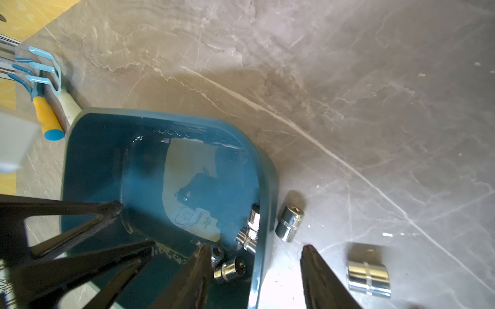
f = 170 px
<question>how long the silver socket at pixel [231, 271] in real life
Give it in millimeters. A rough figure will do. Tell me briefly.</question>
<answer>Looks like 35 millimetres.</answer>
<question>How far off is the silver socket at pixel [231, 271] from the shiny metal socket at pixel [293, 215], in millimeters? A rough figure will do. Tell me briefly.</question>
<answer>84 millimetres</answer>
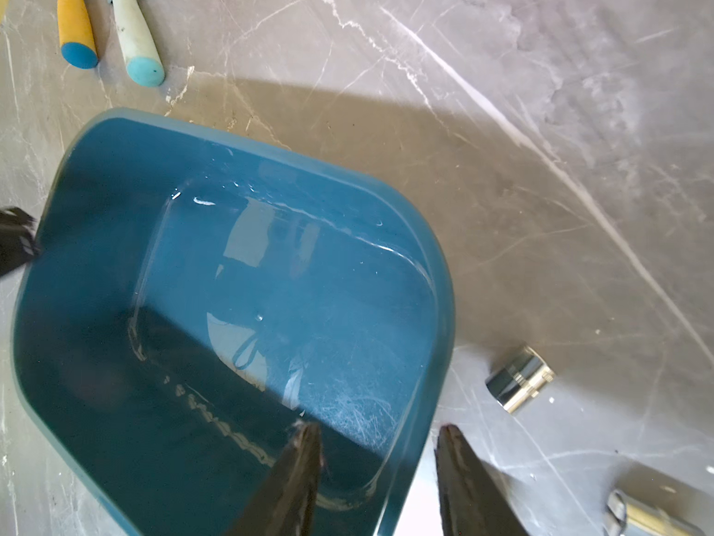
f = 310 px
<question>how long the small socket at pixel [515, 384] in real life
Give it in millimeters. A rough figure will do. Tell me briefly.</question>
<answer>Looks like 25 millimetres.</answer>
